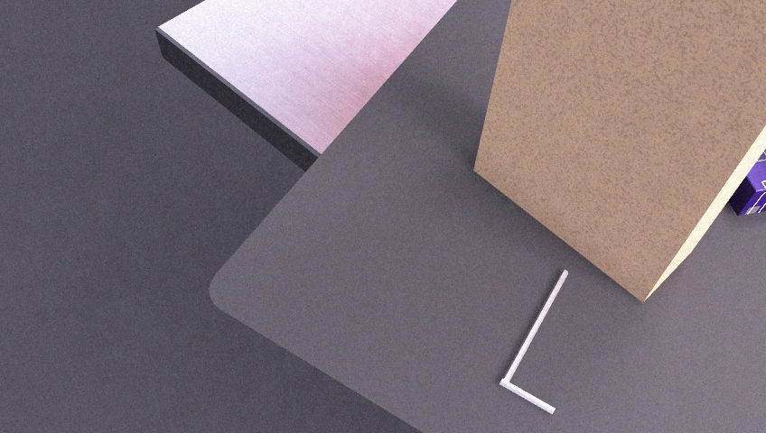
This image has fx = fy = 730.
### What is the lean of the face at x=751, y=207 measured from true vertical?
approximately 0 degrees

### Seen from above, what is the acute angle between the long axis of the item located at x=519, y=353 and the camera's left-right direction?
approximately 58 degrees

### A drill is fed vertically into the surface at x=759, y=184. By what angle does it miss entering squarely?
approximately 1 degree

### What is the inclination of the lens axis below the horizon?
approximately 55 degrees

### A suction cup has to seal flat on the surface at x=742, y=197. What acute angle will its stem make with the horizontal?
approximately 0 degrees

